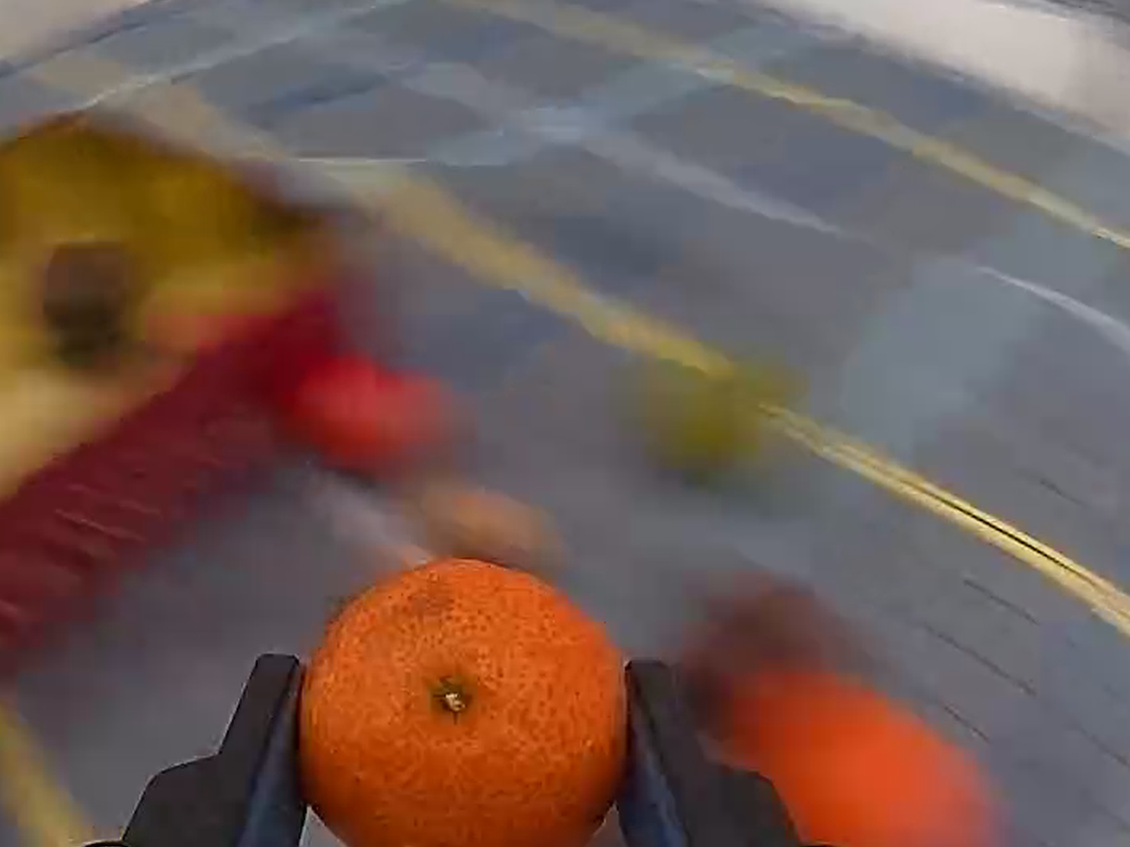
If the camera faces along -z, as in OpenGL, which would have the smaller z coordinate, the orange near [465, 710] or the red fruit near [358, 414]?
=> the red fruit
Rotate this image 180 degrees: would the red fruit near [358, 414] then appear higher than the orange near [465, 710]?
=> no
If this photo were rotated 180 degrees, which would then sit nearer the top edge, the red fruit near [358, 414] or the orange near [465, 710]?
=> the orange
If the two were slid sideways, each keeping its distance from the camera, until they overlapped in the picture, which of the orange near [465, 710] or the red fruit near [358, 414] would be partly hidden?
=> the red fruit
